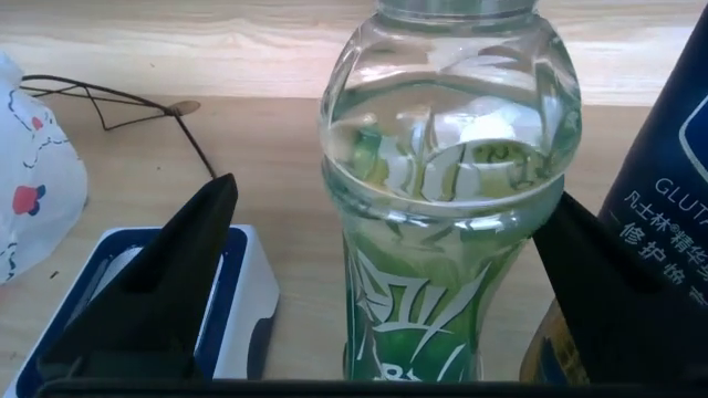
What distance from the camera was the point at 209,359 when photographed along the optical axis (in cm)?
15.7

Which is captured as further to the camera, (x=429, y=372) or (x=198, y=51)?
(x=198, y=51)

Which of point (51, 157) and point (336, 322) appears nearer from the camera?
point (336, 322)

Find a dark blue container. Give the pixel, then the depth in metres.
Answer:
(664, 221), 0.108 metres

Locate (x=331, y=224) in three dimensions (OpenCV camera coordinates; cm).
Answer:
(-1.8, 2.3, 31.4)

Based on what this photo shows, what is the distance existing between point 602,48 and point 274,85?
1.305 feet

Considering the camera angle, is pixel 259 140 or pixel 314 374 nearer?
pixel 314 374

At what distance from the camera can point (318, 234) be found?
0.305 m

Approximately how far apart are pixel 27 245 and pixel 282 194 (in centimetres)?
20.6

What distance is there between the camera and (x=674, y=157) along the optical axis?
10.4cm

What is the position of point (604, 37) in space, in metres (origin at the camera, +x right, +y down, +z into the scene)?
(0.268, -0.172, 0.382)

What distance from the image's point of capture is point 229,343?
16.4 centimetres

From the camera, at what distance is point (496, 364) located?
8.54 inches

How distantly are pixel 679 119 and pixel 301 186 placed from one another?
0.294 m

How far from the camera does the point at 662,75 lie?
396 mm

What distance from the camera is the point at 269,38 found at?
1.521ft

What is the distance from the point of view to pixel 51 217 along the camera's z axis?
31.0cm
